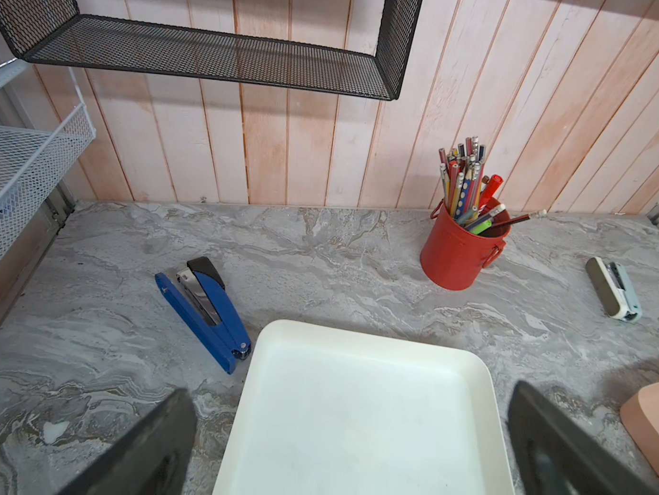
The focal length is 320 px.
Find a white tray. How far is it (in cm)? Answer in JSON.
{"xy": [364, 414], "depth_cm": 34.8}
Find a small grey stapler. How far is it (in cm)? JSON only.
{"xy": [608, 275], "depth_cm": 51.3}
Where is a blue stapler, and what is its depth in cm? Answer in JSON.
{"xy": [205, 309], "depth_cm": 38.2}
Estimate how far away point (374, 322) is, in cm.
42.7
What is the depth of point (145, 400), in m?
0.33
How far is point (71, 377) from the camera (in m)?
0.34
